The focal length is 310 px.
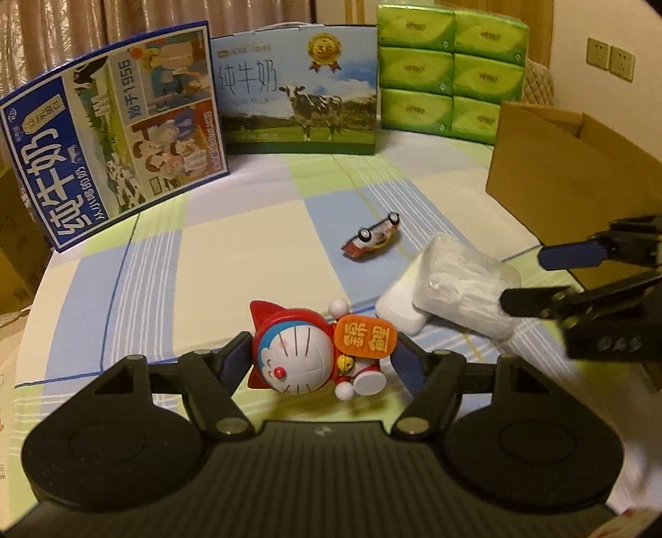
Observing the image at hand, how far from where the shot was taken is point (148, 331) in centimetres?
22.6

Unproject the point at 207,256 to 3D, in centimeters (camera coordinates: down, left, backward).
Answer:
(-0.6, 11.4, -29.1)

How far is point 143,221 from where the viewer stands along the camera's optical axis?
0.344m

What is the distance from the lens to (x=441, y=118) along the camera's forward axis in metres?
0.484

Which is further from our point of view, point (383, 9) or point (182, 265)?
point (383, 9)

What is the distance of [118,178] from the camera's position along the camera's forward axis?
31.6cm

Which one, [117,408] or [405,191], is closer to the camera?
[117,408]

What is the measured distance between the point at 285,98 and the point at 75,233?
0.347 metres

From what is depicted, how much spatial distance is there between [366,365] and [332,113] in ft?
1.224

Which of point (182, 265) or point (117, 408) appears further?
point (182, 265)

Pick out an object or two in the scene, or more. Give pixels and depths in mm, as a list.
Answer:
- open cardboard box (558, 182): 239 mm
- checked bedsheet (248, 248): 298 mm
- toy car (372, 240): 265 mm

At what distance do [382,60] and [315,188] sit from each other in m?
0.289

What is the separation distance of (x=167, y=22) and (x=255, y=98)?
1.027 meters

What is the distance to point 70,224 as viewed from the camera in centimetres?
29.7

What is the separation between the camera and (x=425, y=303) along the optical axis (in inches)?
8.17

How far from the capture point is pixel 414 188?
372 millimetres

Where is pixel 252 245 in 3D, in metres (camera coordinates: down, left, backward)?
(-0.017, 0.070, -0.302)

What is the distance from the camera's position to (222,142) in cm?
38.5
